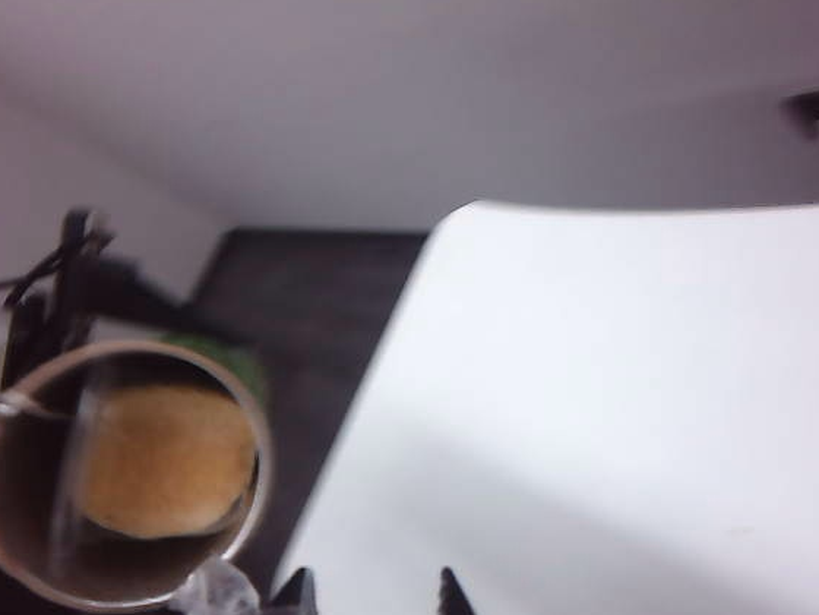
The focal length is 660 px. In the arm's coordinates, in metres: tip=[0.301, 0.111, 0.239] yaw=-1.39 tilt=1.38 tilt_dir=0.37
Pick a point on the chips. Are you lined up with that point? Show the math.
Chips: at (164, 459)
Spot straight below the gripper: below the image
Gap right in the image ≈ -0.098 m
Gap up in the image ≈ 0.060 m
Image right, in the arm's axes = (cos(yaw), sin(yaw)) = (cos(-1.39), sin(-1.39)) = (0.180, -0.984)
Image up, in the arm's axes = (-sin(yaw), cos(yaw)) = (0.984, 0.180)
Move = gap right * image right + gap up * image up = -0.098 * (0.180, -0.984) + 0.060 * (0.984, 0.180) = (0.041, 0.107) m
Goal = tip + move = (0.301, 0.111) + (0.041, 0.107) = (0.342, 0.218) m
Length of the move = sqrt(0.041^2 + 0.107^2) = 0.115 m
Lined up (within 0.02 m)? 0.115 >= 0.02, so no
